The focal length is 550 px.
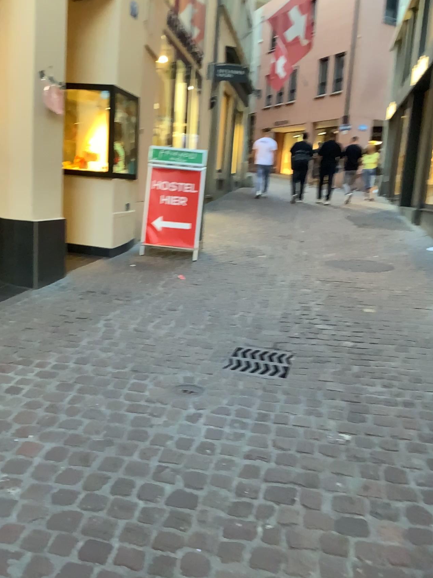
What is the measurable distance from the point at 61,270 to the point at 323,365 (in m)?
2.52

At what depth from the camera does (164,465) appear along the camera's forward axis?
6.93 feet

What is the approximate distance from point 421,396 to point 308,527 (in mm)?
1246

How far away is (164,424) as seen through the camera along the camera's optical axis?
2.42 metres

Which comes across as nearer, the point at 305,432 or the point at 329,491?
the point at 329,491

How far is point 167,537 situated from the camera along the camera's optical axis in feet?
5.70

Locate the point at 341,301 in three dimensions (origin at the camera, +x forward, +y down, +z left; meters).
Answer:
(4.51, 0.10, -1.03)

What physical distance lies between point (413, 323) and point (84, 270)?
2.82 meters

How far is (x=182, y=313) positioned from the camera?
13.2 feet

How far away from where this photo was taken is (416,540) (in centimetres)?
177

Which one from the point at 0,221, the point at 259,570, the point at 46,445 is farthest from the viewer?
the point at 0,221

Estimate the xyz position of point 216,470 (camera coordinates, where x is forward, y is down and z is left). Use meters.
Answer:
(2.11, 0.69, 0.00)

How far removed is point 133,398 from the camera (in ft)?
8.63

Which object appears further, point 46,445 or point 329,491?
point 46,445

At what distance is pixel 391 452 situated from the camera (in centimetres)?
226

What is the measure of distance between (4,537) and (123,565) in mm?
374

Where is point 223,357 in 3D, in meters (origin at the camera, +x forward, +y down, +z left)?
(3.26, 0.40, -0.04)

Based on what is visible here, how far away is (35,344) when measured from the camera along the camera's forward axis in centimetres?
318

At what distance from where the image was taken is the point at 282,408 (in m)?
2.63

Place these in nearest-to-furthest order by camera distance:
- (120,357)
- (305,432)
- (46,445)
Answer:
(46,445), (305,432), (120,357)

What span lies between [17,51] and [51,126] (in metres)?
0.58

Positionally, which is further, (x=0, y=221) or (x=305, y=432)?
(x=0, y=221)

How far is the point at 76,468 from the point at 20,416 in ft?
1.56
